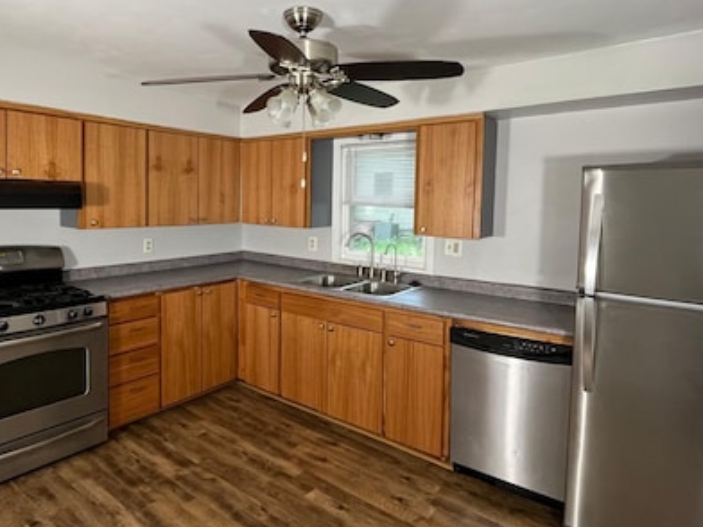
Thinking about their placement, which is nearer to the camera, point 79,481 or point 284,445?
point 79,481

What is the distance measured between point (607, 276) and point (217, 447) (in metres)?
2.40

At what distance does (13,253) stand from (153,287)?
90 cm

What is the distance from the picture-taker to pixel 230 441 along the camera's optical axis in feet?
10.1

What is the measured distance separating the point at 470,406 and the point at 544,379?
0.44m

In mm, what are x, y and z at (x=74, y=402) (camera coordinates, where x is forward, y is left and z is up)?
(2757, 1664, -816)

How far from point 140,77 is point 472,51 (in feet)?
7.49

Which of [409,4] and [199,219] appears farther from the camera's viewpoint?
[199,219]

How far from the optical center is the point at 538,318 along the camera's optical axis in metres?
2.74

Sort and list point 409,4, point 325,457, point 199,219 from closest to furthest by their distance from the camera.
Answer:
point 409,4 < point 325,457 < point 199,219

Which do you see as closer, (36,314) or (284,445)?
(36,314)

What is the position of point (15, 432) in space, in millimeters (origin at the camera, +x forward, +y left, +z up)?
(2507, 1842, -912)

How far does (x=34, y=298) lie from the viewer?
2651mm

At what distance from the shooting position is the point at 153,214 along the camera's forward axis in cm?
351

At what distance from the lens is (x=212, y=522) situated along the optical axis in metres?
2.36

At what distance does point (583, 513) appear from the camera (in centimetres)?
238

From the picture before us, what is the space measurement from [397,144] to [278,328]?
1676 millimetres

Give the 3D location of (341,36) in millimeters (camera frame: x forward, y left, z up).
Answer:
(2306, 60, 1161)

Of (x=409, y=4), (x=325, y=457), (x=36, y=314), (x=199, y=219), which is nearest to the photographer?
(x=409, y=4)

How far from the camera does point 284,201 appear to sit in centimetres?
396

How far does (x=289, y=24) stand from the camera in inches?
79.2

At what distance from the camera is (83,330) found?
2.74 m

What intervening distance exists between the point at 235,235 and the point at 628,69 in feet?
11.1
